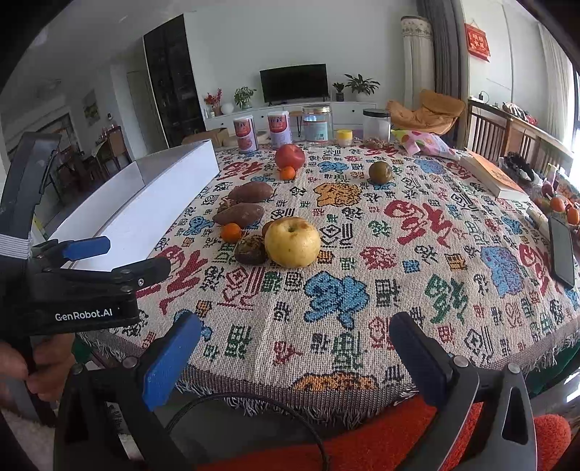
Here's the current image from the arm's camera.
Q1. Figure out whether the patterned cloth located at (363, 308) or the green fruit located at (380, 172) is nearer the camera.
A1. the patterned cloth

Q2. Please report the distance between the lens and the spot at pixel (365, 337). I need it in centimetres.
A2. approximately 20.3 cm

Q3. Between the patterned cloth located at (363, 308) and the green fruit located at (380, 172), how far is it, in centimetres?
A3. approximately 28.8 cm

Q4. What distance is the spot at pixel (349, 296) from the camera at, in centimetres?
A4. approximately 24.2 cm

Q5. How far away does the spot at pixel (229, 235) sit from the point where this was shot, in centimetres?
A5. approximately 32.4 cm

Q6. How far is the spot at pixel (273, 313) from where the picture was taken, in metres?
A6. approximately 0.236 m

